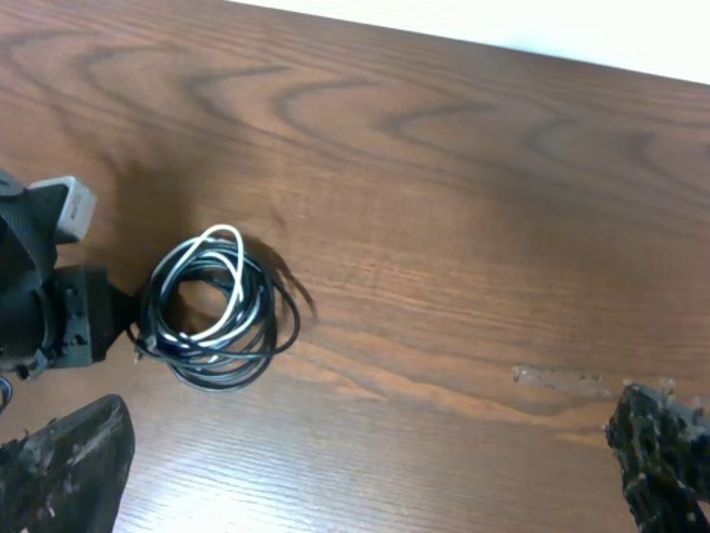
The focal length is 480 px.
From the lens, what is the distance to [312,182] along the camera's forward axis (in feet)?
1.45

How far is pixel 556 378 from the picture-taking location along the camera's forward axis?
1.307 feet

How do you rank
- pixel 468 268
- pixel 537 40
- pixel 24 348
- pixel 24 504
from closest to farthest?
1. pixel 24 504
2. pixel 24 348
3. pixel 468 268
4. pixel 537 40

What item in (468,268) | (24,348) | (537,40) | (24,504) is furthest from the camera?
(537,40)

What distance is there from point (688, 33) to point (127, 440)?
516 millimetres

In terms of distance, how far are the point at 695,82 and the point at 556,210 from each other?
0.20 metres

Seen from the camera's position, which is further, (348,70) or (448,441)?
(348,70)

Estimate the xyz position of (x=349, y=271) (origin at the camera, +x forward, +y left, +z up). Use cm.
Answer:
(42.3, 0.4, -0.5)

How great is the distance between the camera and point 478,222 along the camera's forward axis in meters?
0.43

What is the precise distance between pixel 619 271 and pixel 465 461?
211mm

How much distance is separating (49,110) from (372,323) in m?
0.37

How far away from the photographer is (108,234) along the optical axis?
1.428 ft

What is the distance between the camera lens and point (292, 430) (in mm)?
394

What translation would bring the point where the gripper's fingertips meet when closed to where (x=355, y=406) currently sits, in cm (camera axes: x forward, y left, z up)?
(30.3, 0.0, -8.1)

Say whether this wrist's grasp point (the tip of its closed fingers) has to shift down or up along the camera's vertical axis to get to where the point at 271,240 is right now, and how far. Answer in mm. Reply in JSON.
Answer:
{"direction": "up", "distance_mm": 58}

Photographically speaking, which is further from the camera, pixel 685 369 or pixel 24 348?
pixel 685 369

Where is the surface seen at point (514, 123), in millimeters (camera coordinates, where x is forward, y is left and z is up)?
(452, -151, 135)

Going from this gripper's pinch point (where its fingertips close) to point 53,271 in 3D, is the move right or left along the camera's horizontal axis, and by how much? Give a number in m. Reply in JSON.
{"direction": "left", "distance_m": 0.189}

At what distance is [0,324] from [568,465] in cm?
40.8

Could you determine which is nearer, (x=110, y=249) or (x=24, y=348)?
(x=24, y=348)

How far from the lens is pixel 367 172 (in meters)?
0.44

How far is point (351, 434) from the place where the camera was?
0.39 meters

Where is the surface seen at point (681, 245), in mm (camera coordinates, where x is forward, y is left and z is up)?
(421, -291, 19)

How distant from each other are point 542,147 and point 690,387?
0.24 metres

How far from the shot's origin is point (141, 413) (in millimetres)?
400

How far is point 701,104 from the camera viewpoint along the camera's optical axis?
452mm

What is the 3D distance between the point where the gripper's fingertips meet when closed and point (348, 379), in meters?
0.31
